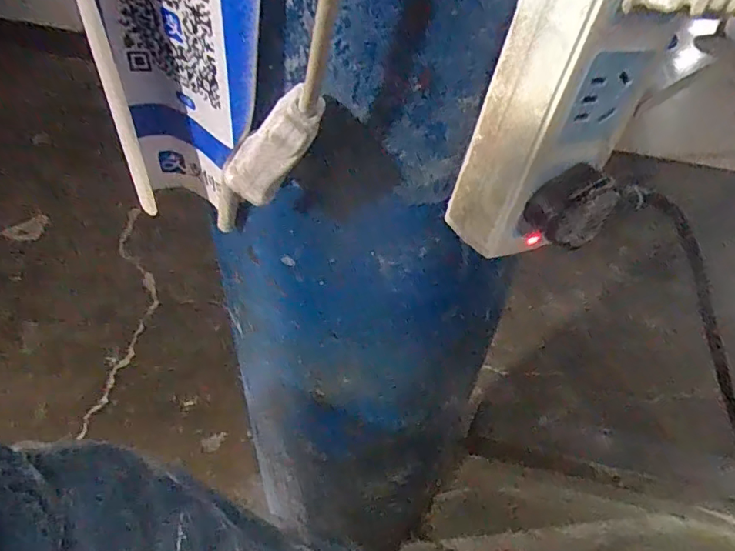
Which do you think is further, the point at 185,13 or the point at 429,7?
the point at 185,13

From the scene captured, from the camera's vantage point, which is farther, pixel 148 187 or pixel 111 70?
pixel 148 187

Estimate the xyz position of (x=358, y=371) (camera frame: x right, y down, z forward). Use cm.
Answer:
(-0.6, 6.0, 33.3)

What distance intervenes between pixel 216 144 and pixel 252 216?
0.04 m

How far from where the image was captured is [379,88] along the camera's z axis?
199 mm

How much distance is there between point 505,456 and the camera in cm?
62.1

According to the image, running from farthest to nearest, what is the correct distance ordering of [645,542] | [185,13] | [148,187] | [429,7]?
[645,542] → [148,187] → [185,13] → [429,7]

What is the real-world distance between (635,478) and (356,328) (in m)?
0.47

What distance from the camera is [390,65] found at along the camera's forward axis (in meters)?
0.19

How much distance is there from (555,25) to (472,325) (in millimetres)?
204

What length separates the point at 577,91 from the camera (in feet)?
0.58

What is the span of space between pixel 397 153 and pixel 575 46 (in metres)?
0.08

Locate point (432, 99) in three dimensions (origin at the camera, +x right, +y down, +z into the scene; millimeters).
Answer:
(25, -67, 204)

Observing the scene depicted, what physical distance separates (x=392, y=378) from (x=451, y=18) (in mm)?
226

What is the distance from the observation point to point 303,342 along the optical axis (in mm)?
328

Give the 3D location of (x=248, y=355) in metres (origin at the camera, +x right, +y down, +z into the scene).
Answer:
(-0.086, 0.058, 0.386)

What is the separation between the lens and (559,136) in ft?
0.61

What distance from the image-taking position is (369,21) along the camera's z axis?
182 mm

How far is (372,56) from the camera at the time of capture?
0.19 m

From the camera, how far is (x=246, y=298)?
33.3 centimetres

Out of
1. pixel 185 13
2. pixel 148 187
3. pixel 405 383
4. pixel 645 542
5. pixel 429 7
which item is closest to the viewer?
pixel 429 7

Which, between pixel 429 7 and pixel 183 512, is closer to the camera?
pixel 429 7

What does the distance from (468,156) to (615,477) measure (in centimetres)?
52.5
